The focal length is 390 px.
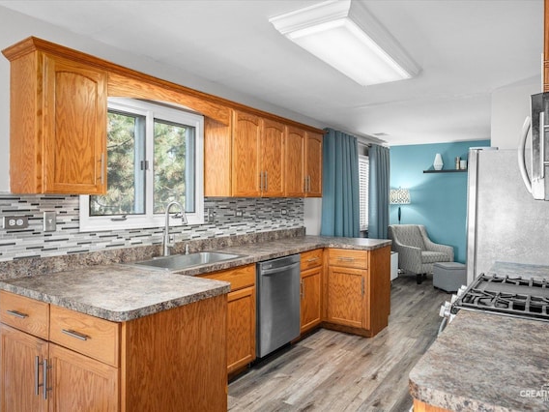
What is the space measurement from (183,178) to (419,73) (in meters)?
2.09

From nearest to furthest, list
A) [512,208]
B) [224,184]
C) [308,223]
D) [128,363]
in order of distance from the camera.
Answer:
[128,363], [512,208], [224,184], [308,223]

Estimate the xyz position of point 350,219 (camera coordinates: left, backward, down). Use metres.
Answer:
(-1.02, -5.27, 0.18)

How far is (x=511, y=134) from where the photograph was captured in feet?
11.1

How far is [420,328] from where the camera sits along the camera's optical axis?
3956mm

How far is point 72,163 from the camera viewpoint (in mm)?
2149

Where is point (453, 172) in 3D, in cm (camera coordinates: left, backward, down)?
(-307, -666, -57)

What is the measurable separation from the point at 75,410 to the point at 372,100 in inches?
137

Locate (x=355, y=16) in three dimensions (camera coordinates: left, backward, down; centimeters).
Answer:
(-42, -203, -98)

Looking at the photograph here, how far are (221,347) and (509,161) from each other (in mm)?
2168

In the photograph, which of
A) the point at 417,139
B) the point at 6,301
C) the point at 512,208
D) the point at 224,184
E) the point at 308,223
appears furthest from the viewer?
the point at 417,139

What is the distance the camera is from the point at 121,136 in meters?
2.78

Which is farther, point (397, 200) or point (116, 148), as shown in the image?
point (397, 200)

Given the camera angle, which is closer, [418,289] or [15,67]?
[15,67]

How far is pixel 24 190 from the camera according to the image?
6.77 feet

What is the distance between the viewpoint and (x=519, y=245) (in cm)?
251

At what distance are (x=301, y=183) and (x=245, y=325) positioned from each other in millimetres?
1755

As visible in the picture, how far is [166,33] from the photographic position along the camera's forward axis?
240 centimetres

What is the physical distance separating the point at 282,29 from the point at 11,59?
1460 millimetres

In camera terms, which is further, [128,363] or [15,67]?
[15,67]

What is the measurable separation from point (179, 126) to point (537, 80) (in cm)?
296

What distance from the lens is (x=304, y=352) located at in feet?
11.0

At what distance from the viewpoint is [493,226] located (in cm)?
259
